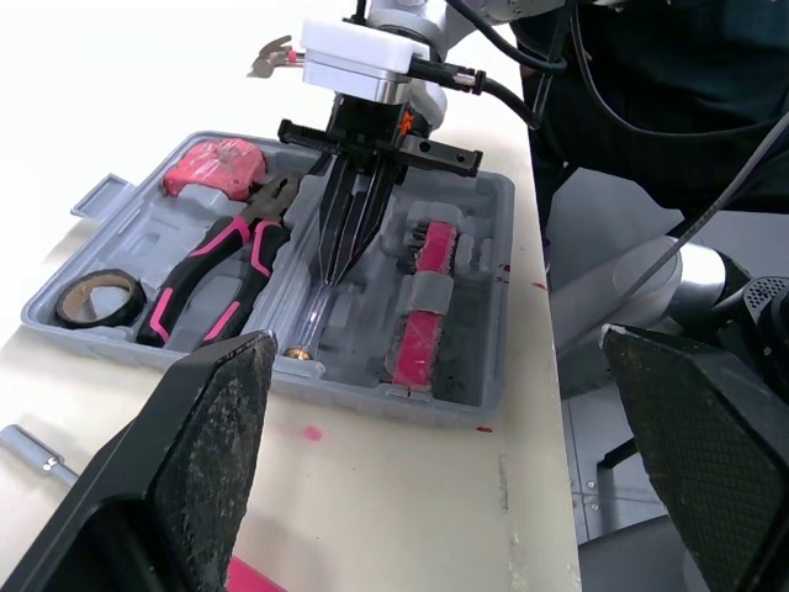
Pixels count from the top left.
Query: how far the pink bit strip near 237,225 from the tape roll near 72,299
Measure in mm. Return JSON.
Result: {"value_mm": 93}
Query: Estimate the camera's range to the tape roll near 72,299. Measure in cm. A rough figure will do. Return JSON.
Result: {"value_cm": 24}
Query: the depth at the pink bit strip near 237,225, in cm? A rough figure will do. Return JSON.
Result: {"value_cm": 28}
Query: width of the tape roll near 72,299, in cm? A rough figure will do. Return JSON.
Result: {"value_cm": 4}
